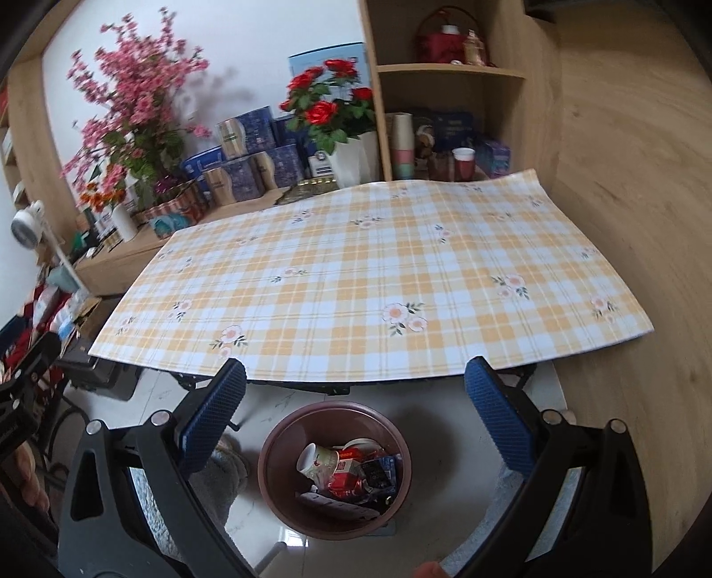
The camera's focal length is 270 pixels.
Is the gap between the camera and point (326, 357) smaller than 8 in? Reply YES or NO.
NO
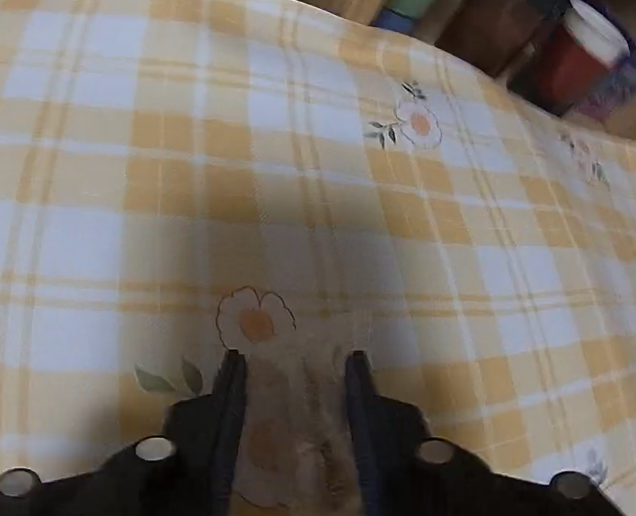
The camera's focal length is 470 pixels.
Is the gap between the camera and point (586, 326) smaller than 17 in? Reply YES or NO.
YES
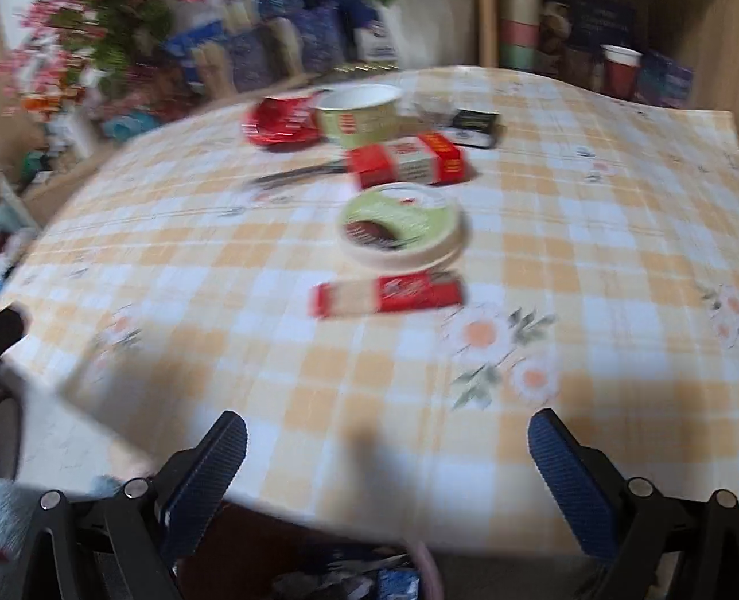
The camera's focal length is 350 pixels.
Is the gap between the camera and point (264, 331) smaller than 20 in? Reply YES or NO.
YES
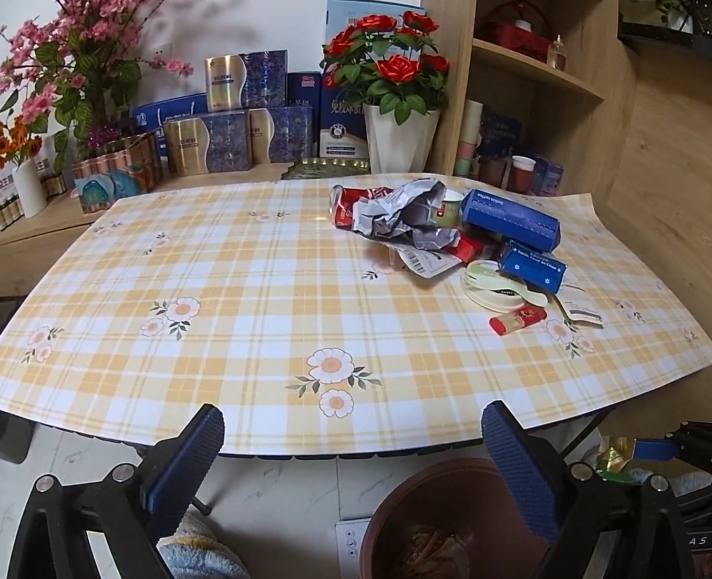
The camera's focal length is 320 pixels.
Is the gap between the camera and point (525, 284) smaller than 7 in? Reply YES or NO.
NO
